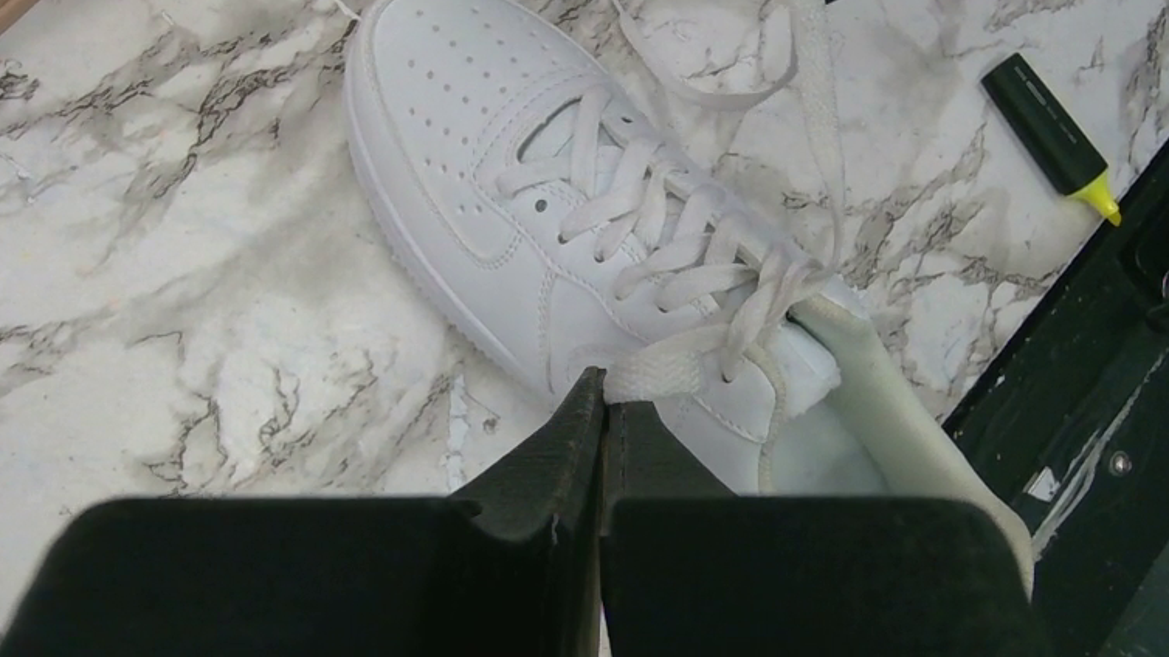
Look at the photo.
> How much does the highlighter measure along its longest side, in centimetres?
10.1
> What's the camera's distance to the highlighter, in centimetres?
33.0
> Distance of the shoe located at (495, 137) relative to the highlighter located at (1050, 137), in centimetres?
27.6
